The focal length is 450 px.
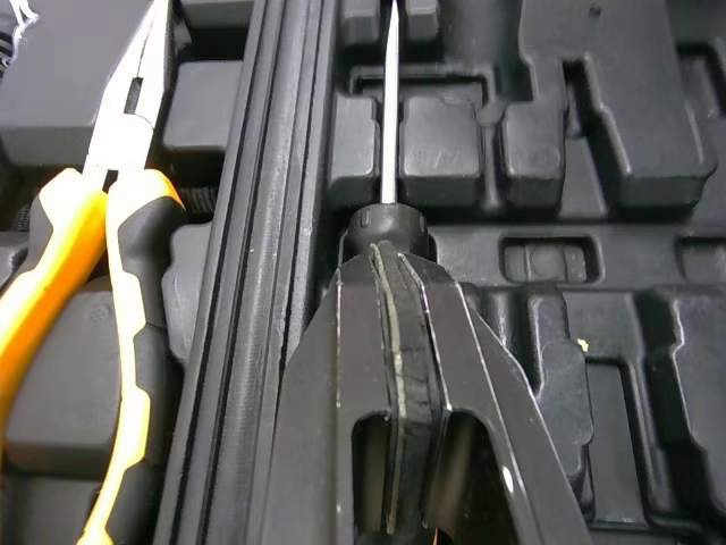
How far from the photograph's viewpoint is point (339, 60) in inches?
4.97

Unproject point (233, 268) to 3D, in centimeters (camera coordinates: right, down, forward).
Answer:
(-2.9, 0.0, 9.8)

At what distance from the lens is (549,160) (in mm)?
108

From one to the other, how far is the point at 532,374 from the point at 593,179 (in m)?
0.057

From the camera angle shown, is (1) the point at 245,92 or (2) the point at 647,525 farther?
(1) the point at 245,92

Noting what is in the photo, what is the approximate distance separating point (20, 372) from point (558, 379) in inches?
4.54

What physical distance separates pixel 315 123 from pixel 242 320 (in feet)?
0.177

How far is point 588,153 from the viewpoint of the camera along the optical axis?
116 millimetres

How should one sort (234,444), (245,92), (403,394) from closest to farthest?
1. (403,394)
2. (234,444)
3. (245,92)

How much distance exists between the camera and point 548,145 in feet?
0.359

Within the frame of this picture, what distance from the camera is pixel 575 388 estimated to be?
86 mm

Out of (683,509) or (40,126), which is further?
(40,126)

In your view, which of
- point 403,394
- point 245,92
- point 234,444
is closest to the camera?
point 403,394

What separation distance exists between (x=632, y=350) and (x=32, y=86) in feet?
0.588

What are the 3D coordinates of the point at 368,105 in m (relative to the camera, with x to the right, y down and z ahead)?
(0.001, -0.044, 0.118)

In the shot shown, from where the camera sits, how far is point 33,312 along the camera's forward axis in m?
0.099

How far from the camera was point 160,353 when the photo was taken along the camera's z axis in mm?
94

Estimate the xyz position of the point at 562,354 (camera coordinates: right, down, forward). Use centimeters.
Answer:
(4.0, 1.7, 8.9)

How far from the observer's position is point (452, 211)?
11.2 centimetres

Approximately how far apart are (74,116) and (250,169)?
0.060 m

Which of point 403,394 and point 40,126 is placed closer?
point 403,394

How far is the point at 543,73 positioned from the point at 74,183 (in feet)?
0.418

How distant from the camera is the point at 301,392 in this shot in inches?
2.37
